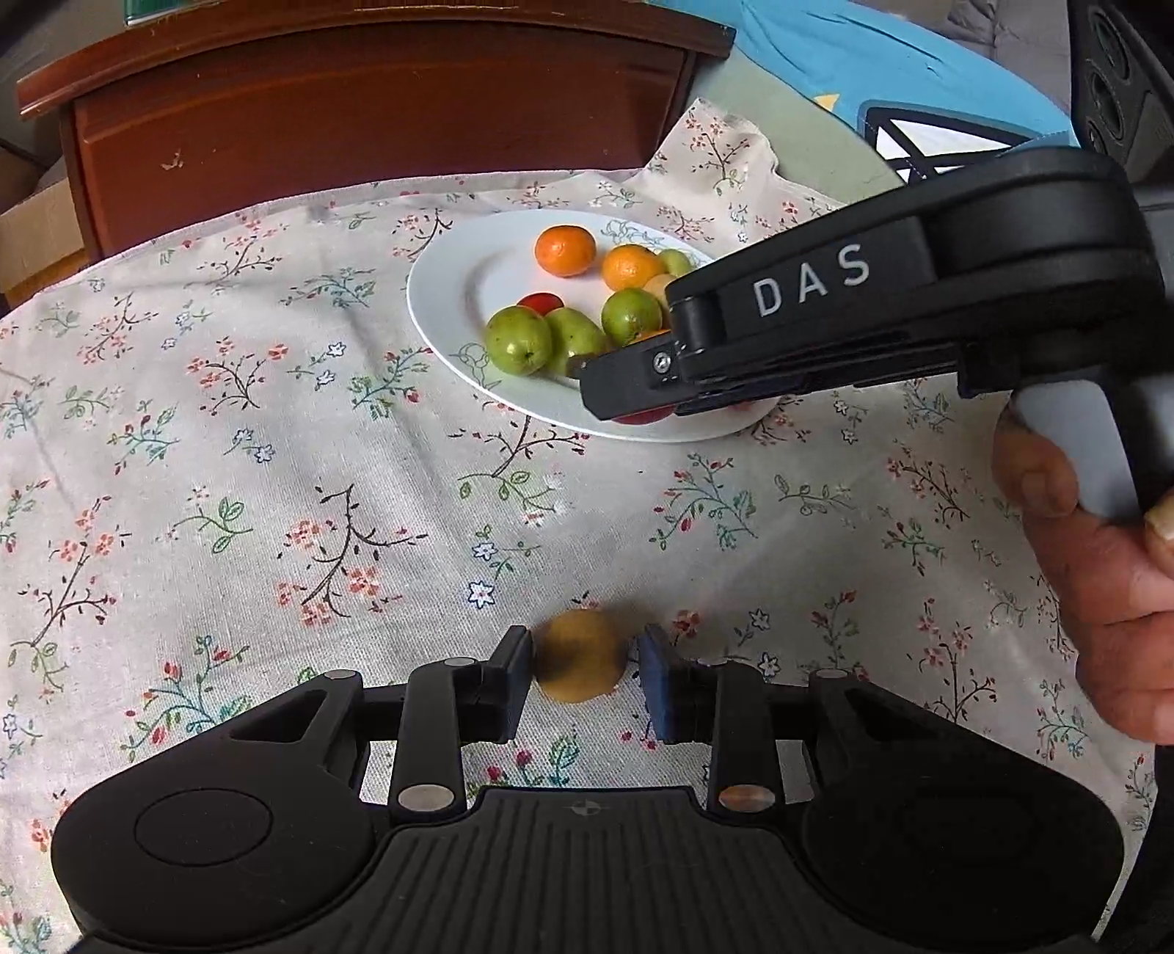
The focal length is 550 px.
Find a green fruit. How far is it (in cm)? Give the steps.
Location: (519, 343)
Edges: (484, 340), (552, 340)
Size in the image = 552 - 484 = 68 px
Physical size ≈ 2.7 cm
Distance from the camera = focal length * physical size / size in the image = 550 * 2.7 / 68 = 21.8 cm
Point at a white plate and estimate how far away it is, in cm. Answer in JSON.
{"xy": [478, 266], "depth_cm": 27.7}
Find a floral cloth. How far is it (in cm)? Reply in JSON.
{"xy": [250, 488], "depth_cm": 17.9}
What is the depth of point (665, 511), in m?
0.21
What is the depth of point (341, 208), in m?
0.29
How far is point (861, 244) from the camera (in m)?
0.06
